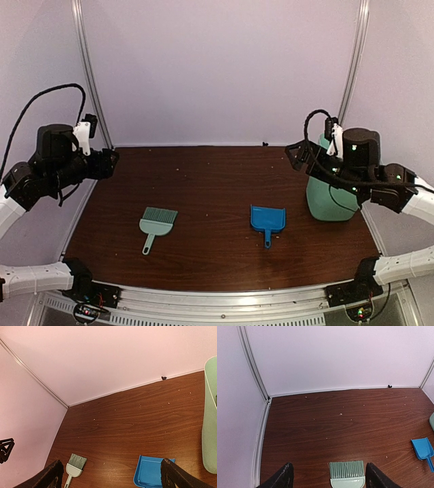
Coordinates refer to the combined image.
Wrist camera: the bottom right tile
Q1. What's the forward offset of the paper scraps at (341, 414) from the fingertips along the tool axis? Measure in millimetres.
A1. The along-axis distance from the fingertips to the paper scraps at (341, 414) works out to 415 millimetres.

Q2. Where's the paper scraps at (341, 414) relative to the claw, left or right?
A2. Relative to my fingers, the paper scraps at (341, 414) is on my right.

